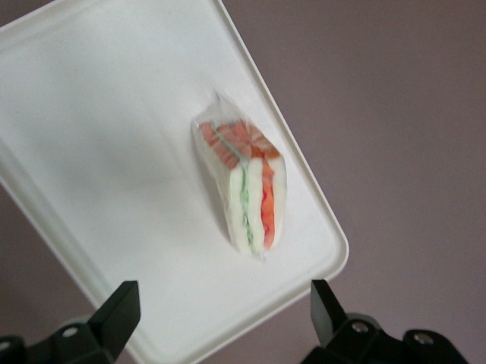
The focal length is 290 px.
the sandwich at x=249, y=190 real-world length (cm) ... 16
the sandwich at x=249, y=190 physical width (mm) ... 64
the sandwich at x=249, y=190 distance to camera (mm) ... 241
